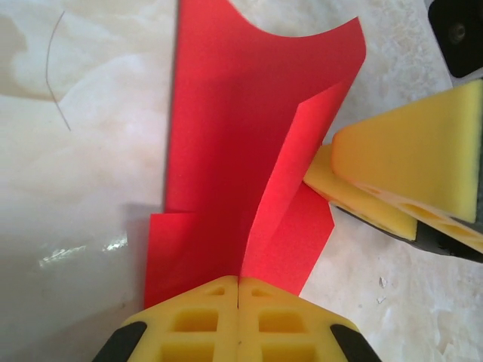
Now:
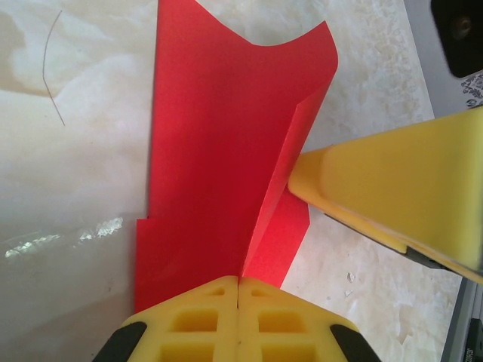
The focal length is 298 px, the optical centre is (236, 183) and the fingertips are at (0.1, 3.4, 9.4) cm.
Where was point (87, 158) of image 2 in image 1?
[95, 164]
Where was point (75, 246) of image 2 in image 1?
[84, 259]
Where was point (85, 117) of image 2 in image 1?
[92, 121]
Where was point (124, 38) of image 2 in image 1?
[132, 38]
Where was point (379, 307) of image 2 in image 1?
[416, 313]
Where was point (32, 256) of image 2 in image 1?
[39, 271]
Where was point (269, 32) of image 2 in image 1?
[284, 28]
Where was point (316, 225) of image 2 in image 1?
[342, 226]
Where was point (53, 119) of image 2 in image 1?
[58, 124]
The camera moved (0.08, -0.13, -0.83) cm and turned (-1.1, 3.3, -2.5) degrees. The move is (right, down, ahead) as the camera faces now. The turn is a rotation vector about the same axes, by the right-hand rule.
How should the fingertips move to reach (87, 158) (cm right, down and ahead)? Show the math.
In image 1: (95, 164)
Lens distortion: small
Corrected for the turn = (95, 164) rotated by (1.1, -3.3, 2.5) degrees = (74, 151)
Shift in x = 74 - 87 = -13 px
Pixels from centre = 74 - 236 = -162 px
Depth = (focal length * move right - pixels from centre * move ahead) / shift = (298 * 0.08 - (-162) * (-0.83)) / (-13) = (23.84 - 134.46) / (-13) = -110.62 / (-13) = 8.5 cm
Right of the camera = (x - centre x) * depth / focal length = (87 - 236) * 8.5 / 298 = -4.2 cm
Down from the camera = (y - centre y) * depth / focal length = (158 - 183) * 8.5 / 298 = -0.7 cm
From the fingertips = (right, down, depth) - fingertips = (-4.2, -0.7, 8.5) - (0.1, 3.4, 9.4) = (-4.3, -4.1, -0.9) cm
Would the fingertips close on that exact spot? no
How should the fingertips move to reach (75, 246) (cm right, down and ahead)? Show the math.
In image 1: (84, 259)
Lens distortion: small
Corrected for the turn = (84, 259) rotated by (1.1, -3.3, 2.5) degrees = (59, 248)
Shift in x = 59 - 75 = -16 px
Pixels from centre = 59 - 236 = -177 px
Depth = (focal length * move right - pixels from centre * move ahead) / shift = (298 * 0.08 - (-177) * (-0.83)) / (-16) = (23.84 - 146.91) / (-16) = -123.07 / (-16) = 7.7 cm
Right of the camera = (x - centre x) * depth / focal length = (75 - 236) * 7.7 / 298 = -4.2 cm
Down from the camera = (y - centre y) * depth / focal length = (246 - 183) * 7.7 / 298 = 1.6 cm
From the fingertips = (right, down, depth) - fingertips = (-4.2, 1.6, 7.7) - (0.1, 3.4, 9.4) = (-4.3, -1.8, -1.7) cm
Would the fingertips close on that exact spot? no
